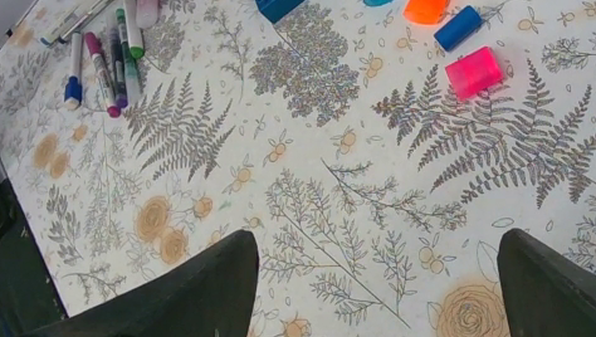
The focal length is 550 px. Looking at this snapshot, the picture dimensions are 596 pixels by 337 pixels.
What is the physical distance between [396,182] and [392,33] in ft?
0.390

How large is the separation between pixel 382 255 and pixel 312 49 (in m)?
0.186

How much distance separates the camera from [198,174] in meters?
0.464

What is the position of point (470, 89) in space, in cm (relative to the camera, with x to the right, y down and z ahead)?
(10.8, -4.9, 32.9)

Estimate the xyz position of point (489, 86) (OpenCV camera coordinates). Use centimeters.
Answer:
(12.0, -5.2, 32.8)

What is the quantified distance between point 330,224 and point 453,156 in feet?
0.310

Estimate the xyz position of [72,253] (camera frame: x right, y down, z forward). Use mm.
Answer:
(-202, 77, 526)

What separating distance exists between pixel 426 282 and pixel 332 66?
0.615ft

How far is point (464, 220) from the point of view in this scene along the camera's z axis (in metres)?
0.310

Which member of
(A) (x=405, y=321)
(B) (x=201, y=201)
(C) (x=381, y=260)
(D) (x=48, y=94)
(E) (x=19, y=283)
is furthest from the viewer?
(D) (x=48, y=94)

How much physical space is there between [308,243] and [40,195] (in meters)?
0.349

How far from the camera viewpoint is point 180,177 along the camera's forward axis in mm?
475

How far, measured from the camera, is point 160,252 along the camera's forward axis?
457 mm

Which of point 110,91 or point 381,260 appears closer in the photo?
point 381,260

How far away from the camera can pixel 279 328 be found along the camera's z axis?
360 millimetres

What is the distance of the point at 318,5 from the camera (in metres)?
0.454

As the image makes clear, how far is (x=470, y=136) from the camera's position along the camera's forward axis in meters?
0.327

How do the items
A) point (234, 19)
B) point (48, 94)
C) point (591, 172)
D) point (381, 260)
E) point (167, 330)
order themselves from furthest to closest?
1. point (48, 94)
2. point (234, 19)
3. point (381, 260)
4. point (591, 172)
5. point (167, 330)

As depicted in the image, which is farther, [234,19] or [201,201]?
[234,19]

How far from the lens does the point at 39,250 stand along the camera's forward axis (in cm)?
55.8

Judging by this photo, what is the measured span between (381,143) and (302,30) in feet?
0.463

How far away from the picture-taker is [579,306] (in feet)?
0.276

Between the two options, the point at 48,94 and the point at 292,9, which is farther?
the point at 48,94
